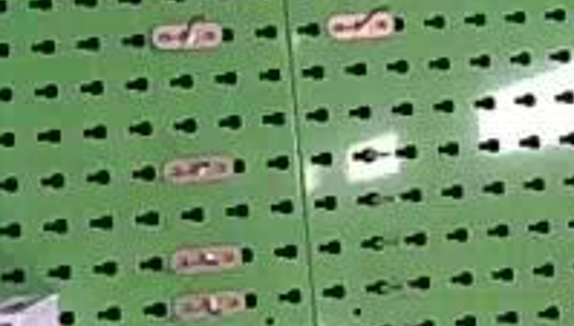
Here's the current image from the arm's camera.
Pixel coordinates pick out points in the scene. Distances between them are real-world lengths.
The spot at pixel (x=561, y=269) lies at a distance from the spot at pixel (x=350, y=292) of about 25cm.
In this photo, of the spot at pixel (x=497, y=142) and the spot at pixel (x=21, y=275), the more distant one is the spot at pixel (x=497, y=142).
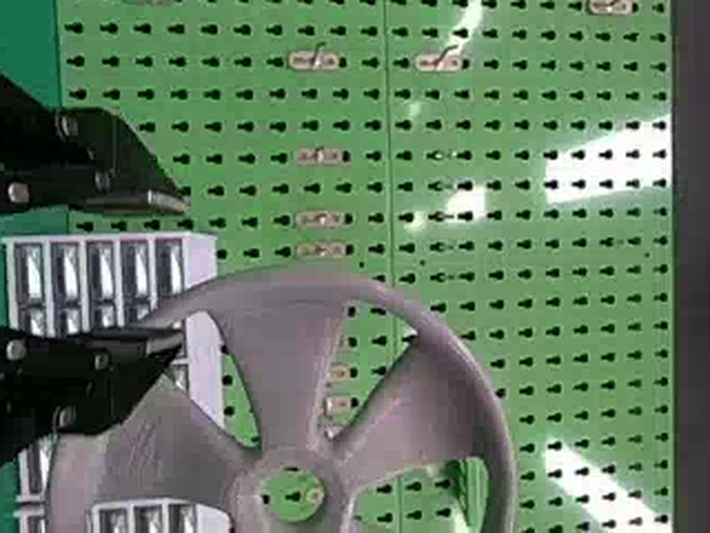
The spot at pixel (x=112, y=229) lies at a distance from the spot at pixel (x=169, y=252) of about 21cm.
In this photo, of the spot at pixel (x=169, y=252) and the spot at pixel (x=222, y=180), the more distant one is the spot at pixel (x=222, y=180).
